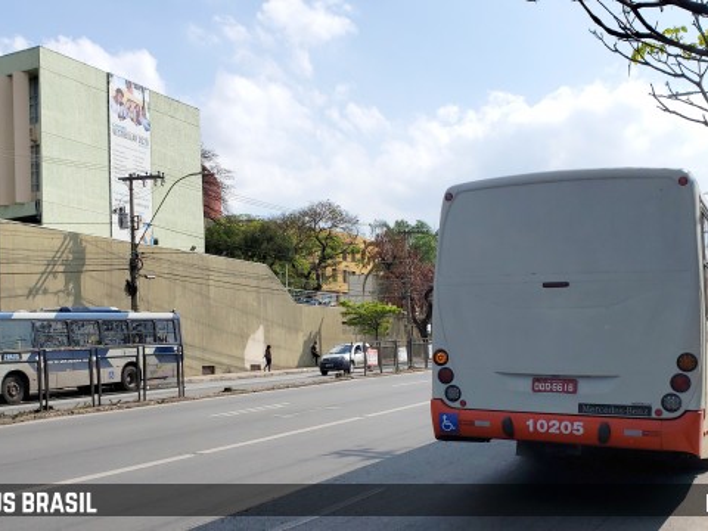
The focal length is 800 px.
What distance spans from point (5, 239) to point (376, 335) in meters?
32.9

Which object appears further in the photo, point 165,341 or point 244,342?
point 244,342

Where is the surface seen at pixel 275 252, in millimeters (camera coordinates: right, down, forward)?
(-6649, -1054, 67618)

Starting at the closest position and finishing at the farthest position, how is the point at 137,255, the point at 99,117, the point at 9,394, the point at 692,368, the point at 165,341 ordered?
the point at 692,368
the point at 9,394
the point at 165,341
the point at 137,255
the point at 99,117

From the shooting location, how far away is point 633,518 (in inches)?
281

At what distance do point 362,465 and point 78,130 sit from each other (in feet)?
128

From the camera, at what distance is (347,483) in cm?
882

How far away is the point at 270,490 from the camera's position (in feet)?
27.8

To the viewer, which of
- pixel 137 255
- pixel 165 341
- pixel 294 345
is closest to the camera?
pixel 165 341

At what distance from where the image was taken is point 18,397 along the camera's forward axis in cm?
2378

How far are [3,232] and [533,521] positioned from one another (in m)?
31.2

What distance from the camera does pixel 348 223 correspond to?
246ft

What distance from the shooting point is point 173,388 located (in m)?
25.6

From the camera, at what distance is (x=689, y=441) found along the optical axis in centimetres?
660

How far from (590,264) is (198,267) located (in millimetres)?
40920

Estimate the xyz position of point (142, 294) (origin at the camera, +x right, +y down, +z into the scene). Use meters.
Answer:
(-11.03, 1.50, 41.76)

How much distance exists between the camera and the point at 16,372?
23.9 m

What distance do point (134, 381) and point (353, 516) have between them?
1956cm

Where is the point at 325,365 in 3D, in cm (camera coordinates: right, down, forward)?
(-145, 501, 4046)

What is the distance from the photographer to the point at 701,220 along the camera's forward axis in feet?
23.8

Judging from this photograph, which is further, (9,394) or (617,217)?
(9,394)

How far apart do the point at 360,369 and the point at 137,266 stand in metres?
12.3

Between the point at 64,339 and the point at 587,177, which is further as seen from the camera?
the point at 64,339
